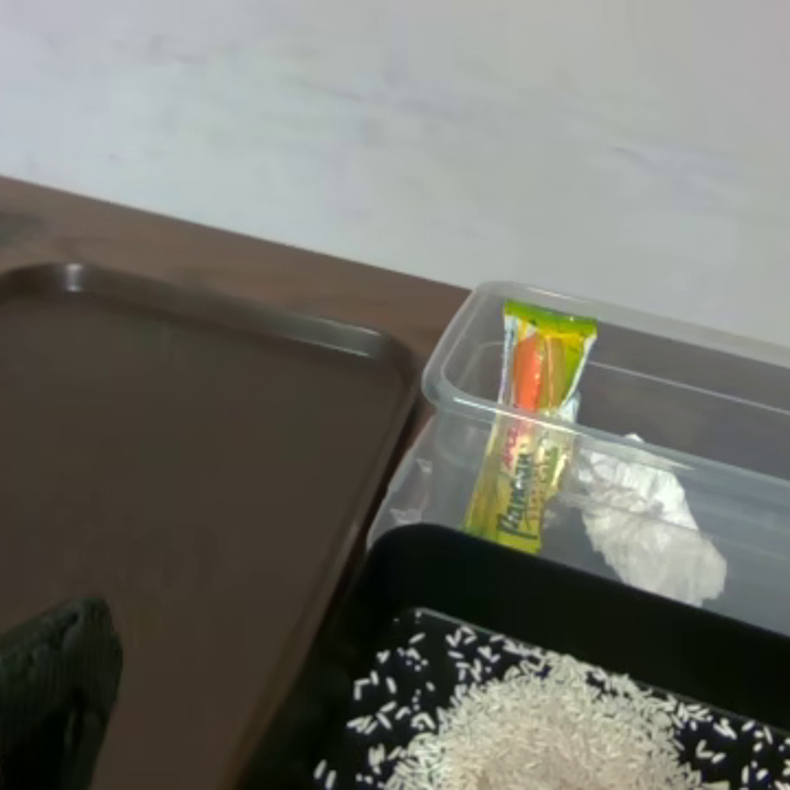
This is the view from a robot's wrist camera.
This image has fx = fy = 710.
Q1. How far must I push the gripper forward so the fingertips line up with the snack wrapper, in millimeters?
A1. 257

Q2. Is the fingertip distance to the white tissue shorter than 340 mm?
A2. Yes

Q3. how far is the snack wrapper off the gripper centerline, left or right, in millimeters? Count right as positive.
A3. 46

